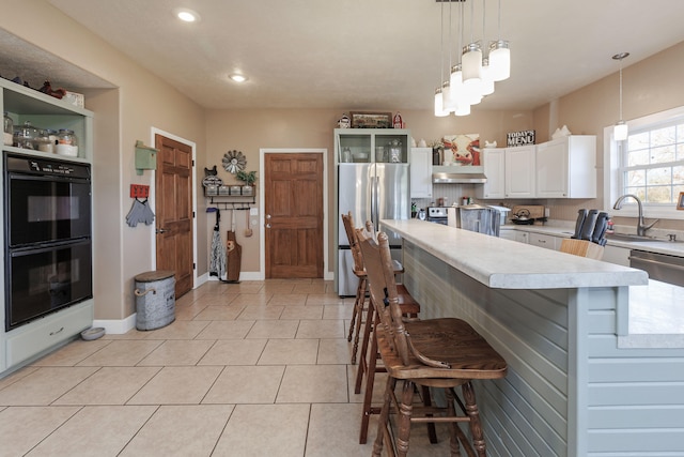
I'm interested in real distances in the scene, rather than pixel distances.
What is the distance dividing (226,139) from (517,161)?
14.7ft

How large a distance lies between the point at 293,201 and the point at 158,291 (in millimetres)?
2559

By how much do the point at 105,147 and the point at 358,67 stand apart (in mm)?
2682

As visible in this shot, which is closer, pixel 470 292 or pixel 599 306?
pixel 599 306

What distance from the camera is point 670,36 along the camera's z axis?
3.18 meters

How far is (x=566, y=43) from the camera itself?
10.8 ft

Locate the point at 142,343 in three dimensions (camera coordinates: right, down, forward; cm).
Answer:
(-181, 104, 316)

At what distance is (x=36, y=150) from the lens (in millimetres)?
2812

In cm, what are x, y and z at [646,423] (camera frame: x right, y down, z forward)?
(88, 56, 101)

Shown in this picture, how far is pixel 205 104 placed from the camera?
5.21 meters

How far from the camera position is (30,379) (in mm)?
2508

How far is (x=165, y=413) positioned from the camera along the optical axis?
6.88 ft

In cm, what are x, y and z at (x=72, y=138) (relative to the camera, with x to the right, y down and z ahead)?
(-239, -80, 309)

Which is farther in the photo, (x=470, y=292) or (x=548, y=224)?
(x=548, y=224)

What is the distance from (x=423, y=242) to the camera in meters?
1.64

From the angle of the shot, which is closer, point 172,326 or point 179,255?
point 172,326

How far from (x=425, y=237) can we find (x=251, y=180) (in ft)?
13.4

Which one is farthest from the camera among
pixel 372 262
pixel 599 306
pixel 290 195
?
pixel 290 195

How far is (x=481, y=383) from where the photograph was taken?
5.10 ft

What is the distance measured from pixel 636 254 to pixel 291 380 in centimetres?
310

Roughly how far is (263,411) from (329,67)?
11.0 feet

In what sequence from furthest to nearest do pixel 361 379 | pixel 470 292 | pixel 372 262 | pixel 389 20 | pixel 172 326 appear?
pixel 172 326
pixel 389 20
pixel 361 379
pixel 470 292
pixel 372 262

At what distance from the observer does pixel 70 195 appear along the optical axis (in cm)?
299
